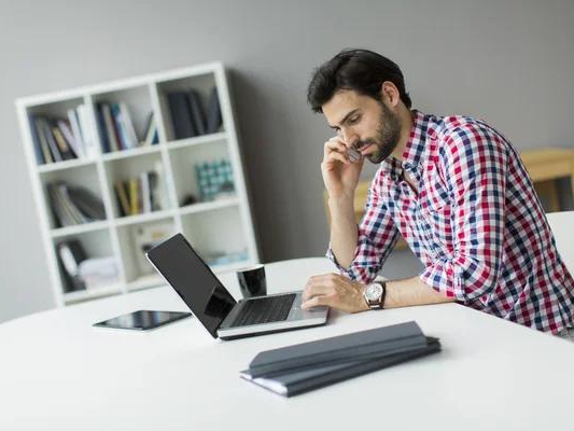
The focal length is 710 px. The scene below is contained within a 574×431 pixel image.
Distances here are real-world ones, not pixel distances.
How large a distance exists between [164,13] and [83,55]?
1.69 feet

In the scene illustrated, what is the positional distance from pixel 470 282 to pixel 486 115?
272 centimetres

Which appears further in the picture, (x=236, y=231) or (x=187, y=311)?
(x=236, y=231)

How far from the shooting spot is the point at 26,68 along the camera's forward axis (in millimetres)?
3985

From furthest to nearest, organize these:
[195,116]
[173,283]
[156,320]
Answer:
[195,116] → [156,320] → [173,283]

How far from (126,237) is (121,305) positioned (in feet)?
6.21

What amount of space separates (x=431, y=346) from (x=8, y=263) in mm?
3530

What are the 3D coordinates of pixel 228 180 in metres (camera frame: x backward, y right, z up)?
(-3.87, -0.32, 0.19)

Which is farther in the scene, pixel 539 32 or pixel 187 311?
pixel 539 32

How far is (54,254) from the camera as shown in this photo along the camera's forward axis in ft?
12.3

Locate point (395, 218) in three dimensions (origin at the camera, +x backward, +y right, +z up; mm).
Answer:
(-1879, 289, -7)

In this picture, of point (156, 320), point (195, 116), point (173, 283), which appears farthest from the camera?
point (195, 116)

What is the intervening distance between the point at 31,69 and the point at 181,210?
4.00 feet

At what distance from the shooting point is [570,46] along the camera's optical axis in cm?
392

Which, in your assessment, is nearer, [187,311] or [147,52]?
[187,311]

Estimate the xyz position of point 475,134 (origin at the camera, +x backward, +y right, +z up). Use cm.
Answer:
(-154, 41, 18)

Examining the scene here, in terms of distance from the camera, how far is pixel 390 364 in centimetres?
108

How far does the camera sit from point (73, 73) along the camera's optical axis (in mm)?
3980

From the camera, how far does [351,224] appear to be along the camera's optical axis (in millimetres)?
1913

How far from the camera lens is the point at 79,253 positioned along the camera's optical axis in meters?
3.91

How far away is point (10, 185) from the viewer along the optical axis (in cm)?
404

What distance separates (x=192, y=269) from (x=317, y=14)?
2649mm

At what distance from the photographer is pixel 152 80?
3643 millimetres
